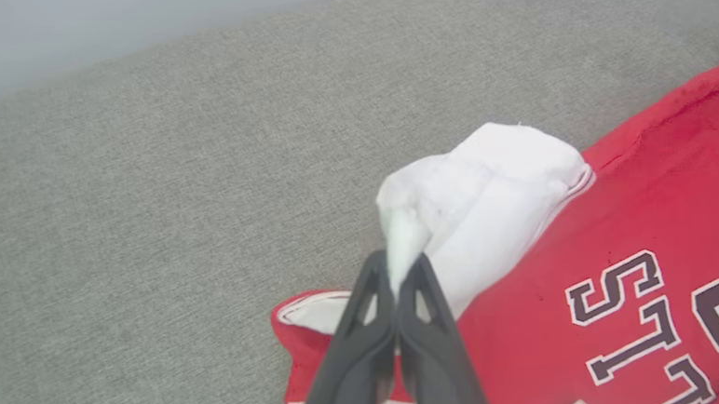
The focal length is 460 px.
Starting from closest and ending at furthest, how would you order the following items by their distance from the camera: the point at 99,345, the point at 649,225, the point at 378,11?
the point at 99,345
the point at 649,225
the point at 378,11

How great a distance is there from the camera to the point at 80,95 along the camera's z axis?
34.6 cm

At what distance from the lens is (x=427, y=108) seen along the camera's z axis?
323 mm

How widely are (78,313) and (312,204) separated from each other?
0.13 m

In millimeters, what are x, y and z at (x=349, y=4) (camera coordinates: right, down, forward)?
(-7, -171, 409)

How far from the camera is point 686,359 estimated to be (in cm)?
22.7

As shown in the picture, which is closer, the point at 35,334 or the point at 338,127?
the point at 35,334

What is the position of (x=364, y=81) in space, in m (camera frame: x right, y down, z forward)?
(0.005, -0.088, 0.340)

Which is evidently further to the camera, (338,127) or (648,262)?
(338,127)

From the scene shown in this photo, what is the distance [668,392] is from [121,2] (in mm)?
593

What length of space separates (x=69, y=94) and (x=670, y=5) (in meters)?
0.52

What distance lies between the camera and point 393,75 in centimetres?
34.4

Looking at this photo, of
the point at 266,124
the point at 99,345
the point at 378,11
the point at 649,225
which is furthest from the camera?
the point at 378,11

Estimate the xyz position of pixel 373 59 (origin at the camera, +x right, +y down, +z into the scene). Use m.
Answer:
(0.012, -0.109, 0.357)

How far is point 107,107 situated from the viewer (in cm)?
33.5

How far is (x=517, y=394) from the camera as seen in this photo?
217 mm

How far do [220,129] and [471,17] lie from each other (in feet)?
0.76

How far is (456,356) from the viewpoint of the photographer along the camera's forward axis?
7.2 centimetres

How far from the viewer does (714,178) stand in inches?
11.38

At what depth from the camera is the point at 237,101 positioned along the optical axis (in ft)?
1.08

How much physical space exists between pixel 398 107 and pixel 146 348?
8.33 inches
